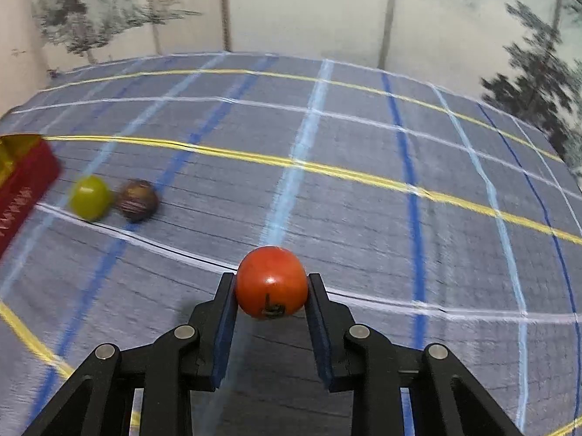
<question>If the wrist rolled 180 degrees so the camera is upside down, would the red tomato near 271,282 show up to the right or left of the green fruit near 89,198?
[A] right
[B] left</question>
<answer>[B]</answer>
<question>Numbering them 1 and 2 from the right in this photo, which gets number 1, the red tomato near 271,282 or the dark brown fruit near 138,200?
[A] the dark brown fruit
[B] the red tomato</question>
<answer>[B]</answer>
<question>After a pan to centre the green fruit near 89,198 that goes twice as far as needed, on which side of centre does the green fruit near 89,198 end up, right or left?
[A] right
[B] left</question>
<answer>[A]</answer>
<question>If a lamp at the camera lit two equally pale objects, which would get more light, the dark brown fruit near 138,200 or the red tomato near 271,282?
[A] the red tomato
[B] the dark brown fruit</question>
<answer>[A]</answer>
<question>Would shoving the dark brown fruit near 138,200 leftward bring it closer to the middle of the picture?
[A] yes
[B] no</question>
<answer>[B]</answer>
